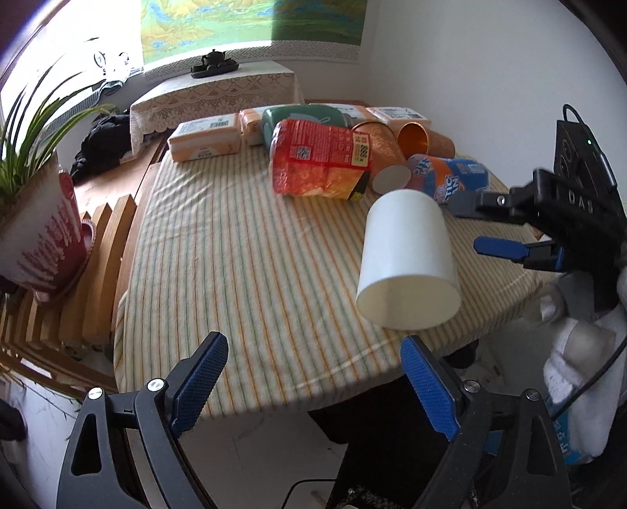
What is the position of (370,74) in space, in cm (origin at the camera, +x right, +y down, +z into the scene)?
(40.7, -140.3, 131.0)

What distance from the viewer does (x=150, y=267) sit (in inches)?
7.75

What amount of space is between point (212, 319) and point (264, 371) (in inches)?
2.30

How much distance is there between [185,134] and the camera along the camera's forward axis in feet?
0.911

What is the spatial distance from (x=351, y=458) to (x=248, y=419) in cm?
28.3

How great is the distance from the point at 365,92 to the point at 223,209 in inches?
71.76

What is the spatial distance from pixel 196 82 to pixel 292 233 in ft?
3.242

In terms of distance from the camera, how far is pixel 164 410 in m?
0.057

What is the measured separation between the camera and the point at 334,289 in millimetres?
202

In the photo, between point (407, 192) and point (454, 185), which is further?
point (454, 185)

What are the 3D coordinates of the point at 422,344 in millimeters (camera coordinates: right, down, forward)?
(49, 35, 98)

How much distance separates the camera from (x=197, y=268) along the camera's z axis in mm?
202

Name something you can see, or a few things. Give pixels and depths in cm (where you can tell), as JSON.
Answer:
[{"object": "red snack bag", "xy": [321, 160], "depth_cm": 21.0}, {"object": "potted plant", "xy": [39, 219]}, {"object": "striped tablecloth", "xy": [243, 250], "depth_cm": 21.8}, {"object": "blue-orange bag", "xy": [451, 176], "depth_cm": 23.7}, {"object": "green pack", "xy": [287, 113], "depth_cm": 25.8}, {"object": "white paper cup", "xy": [408, 258], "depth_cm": 13.7}]

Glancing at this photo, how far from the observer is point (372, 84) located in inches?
52.91

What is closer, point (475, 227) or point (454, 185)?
point (454, 185)

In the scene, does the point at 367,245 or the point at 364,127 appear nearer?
the point at 367,245

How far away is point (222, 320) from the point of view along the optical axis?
0.176 meters

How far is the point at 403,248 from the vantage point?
14.4 cm
